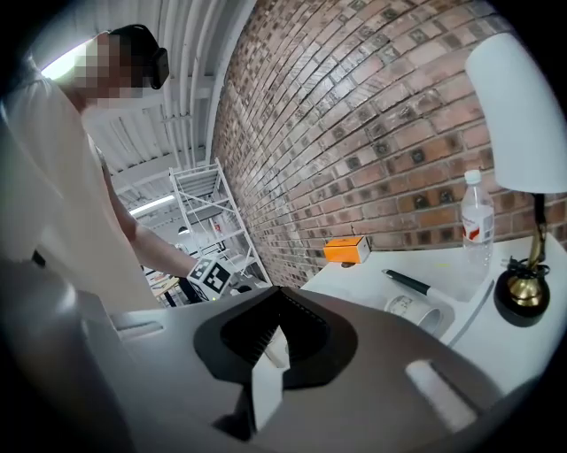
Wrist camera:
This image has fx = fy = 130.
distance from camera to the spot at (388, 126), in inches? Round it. Approximately 11 in.
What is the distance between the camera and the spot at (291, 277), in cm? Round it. Approximately 115 cm.
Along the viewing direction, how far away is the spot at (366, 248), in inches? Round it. Approximately 18 in.
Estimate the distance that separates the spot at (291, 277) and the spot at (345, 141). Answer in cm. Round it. Approximately 109 cm.
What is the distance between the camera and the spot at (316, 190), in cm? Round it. Approximately 60 cm.
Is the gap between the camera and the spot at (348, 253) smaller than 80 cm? Yes.
